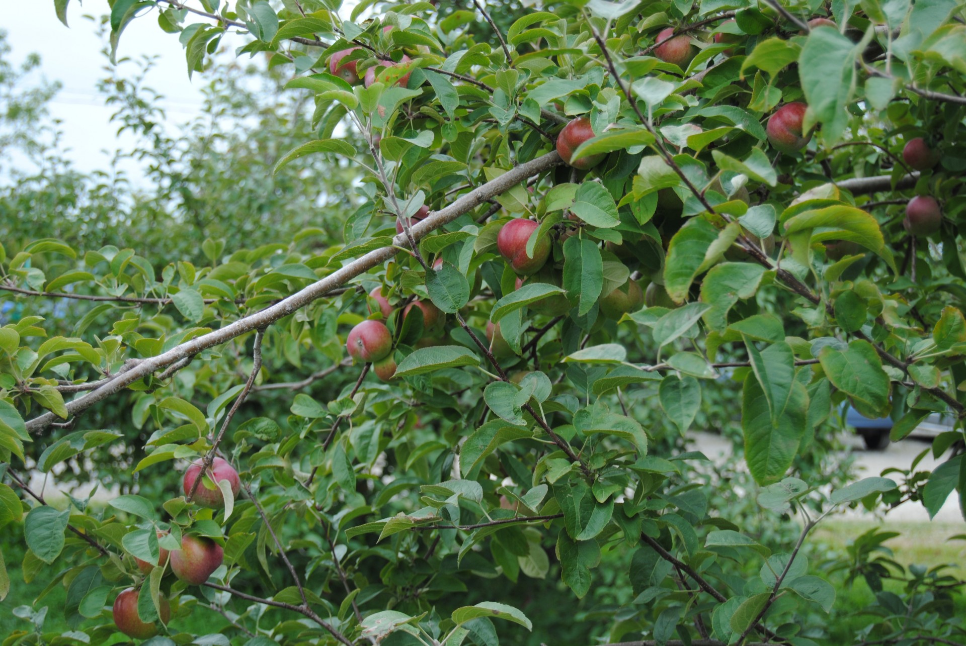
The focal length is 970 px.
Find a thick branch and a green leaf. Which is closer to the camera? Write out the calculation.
Thick branch: pixel (305, 293), depth ≈ 103.8 cm
Green leaf: pixel (769, 434), depth ≈ 77.4 cm
Comparison: 77.4 < 103.8
Closer to the camera: green leaf
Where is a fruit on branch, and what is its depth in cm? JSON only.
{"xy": [215, 479], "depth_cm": 108.2}
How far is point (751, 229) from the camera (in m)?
0.803
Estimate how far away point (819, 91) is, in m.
0.720
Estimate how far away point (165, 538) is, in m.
0.985
